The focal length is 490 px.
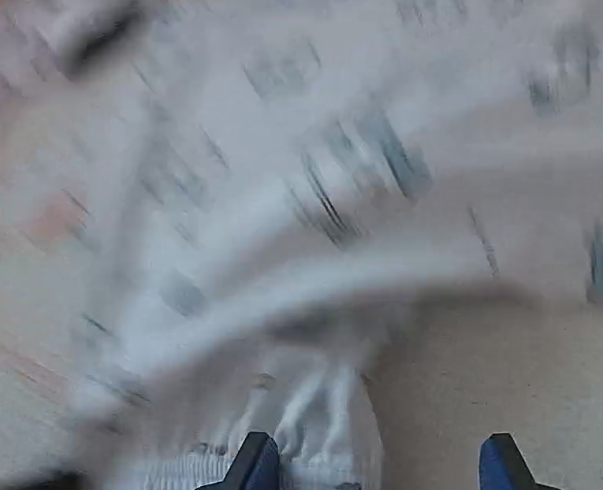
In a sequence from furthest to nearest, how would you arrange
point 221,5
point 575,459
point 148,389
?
point 221,5 > point 148,389 > point 575,459

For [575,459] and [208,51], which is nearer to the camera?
[575,459]

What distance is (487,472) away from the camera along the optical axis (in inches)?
3.64

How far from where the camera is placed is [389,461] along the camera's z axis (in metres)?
0.120

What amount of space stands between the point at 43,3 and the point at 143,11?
11.6 centimetres

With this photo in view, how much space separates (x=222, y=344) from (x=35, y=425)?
0.105 m

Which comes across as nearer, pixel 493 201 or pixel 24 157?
pixel 493 201

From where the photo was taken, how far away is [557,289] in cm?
12.5

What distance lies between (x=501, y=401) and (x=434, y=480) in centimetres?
2.8

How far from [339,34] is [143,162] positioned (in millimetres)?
106

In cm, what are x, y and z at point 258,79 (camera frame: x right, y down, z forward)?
(-2.1, -7.7, 21.4)

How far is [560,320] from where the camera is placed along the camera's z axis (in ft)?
0.399

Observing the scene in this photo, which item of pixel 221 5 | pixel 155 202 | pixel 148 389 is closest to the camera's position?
pixel 148 389

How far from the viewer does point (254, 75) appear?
0.712 ft

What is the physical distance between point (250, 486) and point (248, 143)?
5.37 inches

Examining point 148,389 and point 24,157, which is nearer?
point 148,389

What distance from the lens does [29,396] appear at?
180 millimetres

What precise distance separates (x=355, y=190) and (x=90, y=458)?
0.123 m

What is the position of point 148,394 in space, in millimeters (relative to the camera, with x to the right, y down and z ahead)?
(-49, 45, 142)

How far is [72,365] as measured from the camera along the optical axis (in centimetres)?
17.6

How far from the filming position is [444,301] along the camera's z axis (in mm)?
136

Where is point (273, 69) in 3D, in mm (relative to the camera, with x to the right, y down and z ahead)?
(-15, -81, 214)

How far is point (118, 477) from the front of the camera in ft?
0.436
